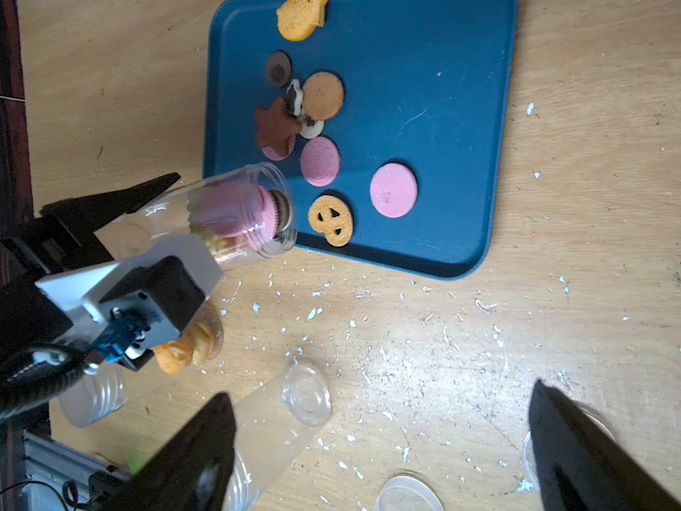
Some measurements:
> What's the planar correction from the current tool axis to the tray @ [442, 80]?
right by 4.8 cm and up by 4.2 cm
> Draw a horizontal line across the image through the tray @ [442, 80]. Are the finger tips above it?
no
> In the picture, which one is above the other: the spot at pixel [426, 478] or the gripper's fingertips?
the gripper's fingertips
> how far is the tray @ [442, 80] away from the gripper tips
approx 24.2 cm
